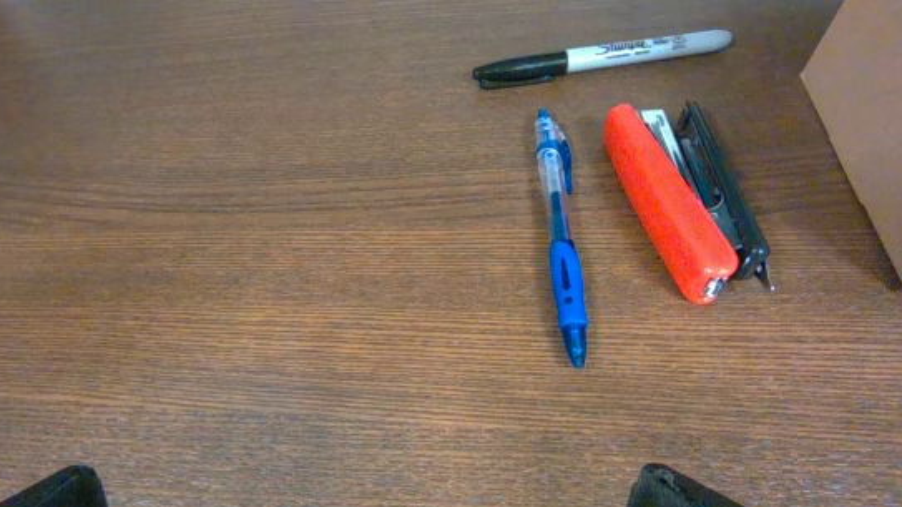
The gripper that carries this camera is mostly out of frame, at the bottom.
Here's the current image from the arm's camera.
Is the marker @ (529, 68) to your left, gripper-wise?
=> No
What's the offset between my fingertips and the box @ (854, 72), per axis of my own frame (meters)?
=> The move is 0.209 m to the right, 0.059 m up and 0.181 m forward.
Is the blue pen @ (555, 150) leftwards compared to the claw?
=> No
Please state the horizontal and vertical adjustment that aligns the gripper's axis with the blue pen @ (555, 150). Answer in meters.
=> The sideways and vertical offset from the gripper's axis to the blue pen @ (555, 150) is 0.088 m to the right and 0.023 m up.
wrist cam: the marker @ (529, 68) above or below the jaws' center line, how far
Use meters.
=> Around 0.056 m up, I think.
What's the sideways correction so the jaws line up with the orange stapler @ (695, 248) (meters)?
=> 0.124 m to the right.
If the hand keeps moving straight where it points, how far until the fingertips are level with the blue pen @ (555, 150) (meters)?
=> Close to 0.194 m.
